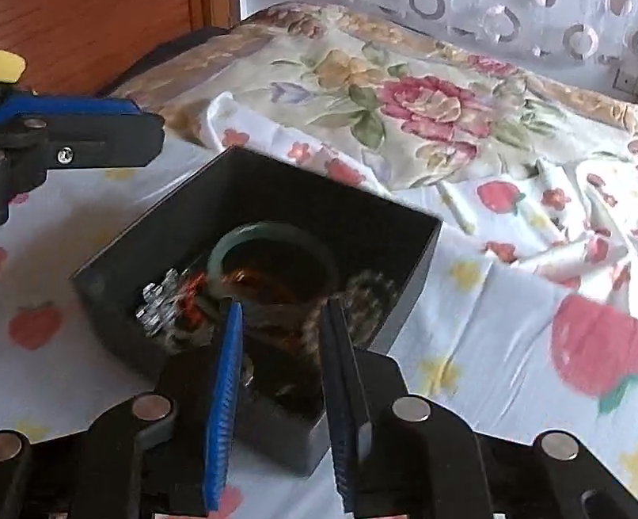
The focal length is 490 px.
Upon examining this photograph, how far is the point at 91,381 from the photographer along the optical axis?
22.6 cm

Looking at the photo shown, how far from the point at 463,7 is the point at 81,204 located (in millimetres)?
1853

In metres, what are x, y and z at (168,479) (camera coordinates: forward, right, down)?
(0.066, -0.022, 0.034)

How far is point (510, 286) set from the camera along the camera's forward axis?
27.9cm

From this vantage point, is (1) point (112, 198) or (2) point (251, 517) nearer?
(2) point (251, 517)

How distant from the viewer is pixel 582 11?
1.492 m

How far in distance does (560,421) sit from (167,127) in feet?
2.464

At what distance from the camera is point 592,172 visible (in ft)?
2.721

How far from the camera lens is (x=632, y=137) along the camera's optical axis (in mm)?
931

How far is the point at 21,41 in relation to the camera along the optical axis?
753mm

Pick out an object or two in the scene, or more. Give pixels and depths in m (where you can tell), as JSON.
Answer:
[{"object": "pale green bangle", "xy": [271, 243]}, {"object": "black open box", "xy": [386, 231], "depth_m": 0.251}, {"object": "floral quilt", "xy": [442, 104], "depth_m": 0.985}]

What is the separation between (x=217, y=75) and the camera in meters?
0.952

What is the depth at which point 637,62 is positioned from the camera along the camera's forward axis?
1501 millimetres

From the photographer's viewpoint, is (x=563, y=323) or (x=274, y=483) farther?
(x=563, y=323)

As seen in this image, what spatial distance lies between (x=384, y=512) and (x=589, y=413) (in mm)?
201

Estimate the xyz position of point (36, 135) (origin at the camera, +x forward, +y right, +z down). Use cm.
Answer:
(11.5, -7.7, -3.2)

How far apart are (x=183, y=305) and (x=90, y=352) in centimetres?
5.8

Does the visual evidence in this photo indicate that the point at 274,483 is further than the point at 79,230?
No
